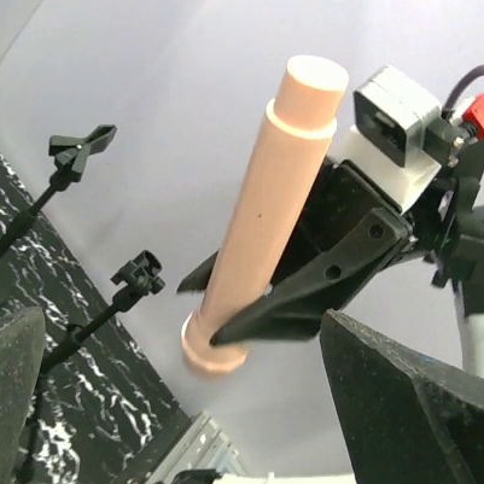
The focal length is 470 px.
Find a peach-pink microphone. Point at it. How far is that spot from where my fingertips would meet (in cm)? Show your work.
Where the fingertips would meet: pixel (181, 321), depth: about 14.9 cm
Peach-pink microphone: pixel (268, 211), depth: about 22.1 cm
Forward = object depth - fingertip depth = 22.1 - 14.9 = 7.2 cm
Right of the fingertips: about 4.0 cm
Down from the fingertips: about -4.2 cm
Distance = sqrt(forward^2 + right^2 + down^2) = sqrt(7.2^2 + 4.0^2 + (-4.2)^2) = 9.2 cm
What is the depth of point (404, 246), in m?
0.266
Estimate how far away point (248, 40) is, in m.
0.692
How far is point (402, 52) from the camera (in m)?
0.614
